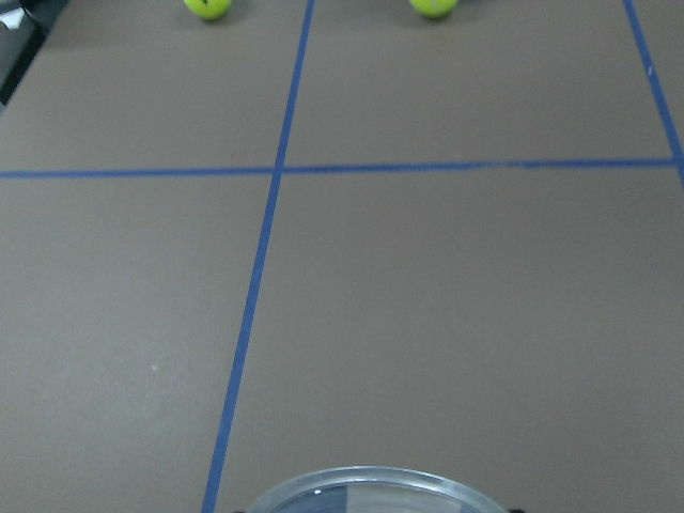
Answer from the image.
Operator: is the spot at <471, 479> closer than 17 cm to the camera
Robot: nope
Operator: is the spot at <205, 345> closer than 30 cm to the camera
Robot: nope
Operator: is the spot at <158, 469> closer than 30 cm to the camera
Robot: nope
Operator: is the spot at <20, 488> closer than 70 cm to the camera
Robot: yep
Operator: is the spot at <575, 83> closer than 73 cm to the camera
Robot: yep
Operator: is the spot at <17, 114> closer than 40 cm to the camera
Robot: nope
